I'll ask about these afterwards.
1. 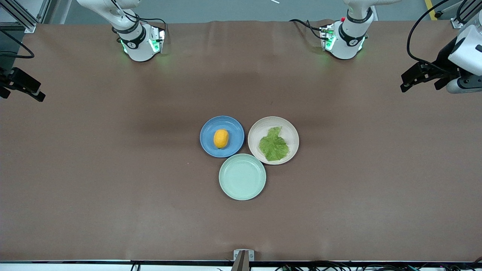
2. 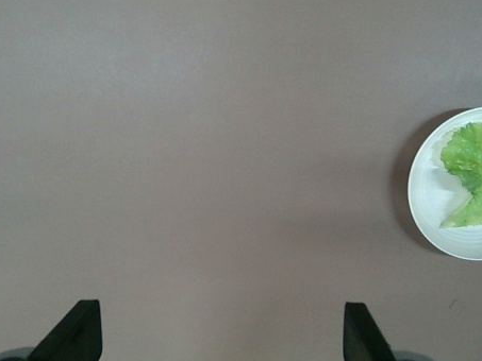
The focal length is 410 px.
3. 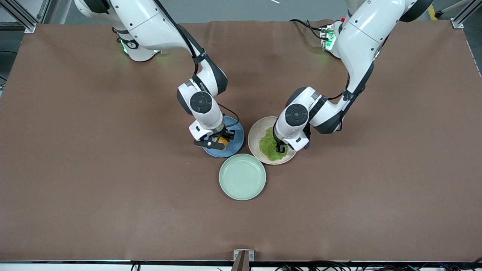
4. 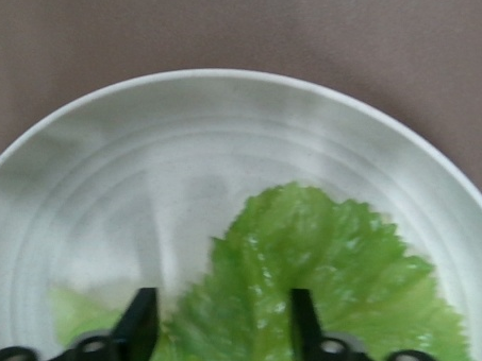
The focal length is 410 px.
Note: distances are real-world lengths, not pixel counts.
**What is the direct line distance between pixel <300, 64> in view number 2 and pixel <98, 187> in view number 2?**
Approx. 350 millimeters

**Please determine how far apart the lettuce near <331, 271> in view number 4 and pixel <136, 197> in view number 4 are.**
Approx. 81 millimeters

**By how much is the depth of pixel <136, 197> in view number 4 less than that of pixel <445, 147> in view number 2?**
420 millimeters

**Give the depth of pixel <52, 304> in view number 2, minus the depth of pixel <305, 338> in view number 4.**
536 millimeters

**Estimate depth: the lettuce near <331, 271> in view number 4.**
Approx. 151 millimeters

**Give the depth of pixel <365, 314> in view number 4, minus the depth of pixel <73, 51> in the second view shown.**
-442 millimeters

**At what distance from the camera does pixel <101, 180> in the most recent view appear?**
Approx. 162 millimeters

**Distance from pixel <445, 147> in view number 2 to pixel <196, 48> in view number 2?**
Approx. 385 millimeters

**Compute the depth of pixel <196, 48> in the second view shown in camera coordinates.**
Approx. 585 millimeters

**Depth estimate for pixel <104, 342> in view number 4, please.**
Approx. 121 millimeters

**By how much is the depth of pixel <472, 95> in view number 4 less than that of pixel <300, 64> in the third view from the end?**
436 millimeters

